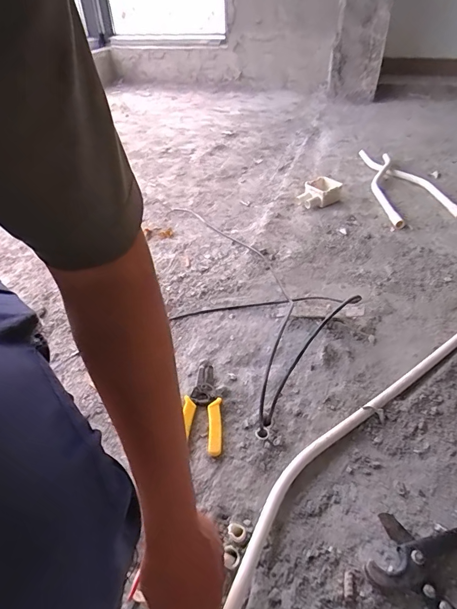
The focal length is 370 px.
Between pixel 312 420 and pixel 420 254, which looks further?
pixel 420 254

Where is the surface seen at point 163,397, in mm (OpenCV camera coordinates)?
(-53, 76, 306)

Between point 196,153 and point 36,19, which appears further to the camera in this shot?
point 196,153

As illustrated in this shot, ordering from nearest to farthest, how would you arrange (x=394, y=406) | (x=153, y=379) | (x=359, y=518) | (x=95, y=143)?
(x=95, y=143)
(x=153, y=379)
(x=359, y=518)
(x=394, y=406)

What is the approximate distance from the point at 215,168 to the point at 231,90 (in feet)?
4.58

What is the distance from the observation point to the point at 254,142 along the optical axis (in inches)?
66.96

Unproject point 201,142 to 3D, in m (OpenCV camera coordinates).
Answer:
(-0.124, -0.754, 1.740)

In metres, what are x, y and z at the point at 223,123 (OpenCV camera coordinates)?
(-0.026, -0.977, 2.016)

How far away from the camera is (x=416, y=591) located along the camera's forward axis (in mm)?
392

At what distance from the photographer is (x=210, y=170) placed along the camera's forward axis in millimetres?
1453

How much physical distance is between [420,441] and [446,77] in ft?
6.79

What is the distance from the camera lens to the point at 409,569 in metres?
0.39

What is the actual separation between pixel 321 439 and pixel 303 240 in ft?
1.81

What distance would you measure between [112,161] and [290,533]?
1.457ft

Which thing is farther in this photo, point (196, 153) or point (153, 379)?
point (196, 153)

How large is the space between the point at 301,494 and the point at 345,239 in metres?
0.64

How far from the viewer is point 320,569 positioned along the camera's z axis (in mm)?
417

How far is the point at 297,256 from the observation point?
894mm

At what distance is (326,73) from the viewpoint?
2288 millimetres

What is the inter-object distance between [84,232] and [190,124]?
1.93 m

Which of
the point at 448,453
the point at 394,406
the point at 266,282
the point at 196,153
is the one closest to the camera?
the point at 448,453

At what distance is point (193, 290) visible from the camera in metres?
0.83

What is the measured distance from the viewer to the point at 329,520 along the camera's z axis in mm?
455
